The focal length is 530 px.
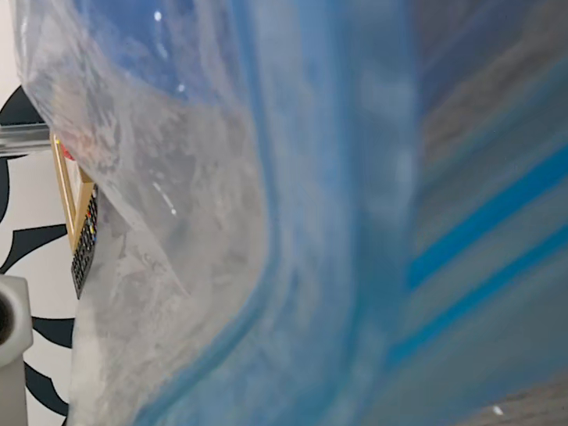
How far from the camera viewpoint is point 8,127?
2.481ft

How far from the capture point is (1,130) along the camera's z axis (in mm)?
750

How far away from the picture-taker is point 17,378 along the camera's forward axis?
17.4cm

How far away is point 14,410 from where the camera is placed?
0.170 m
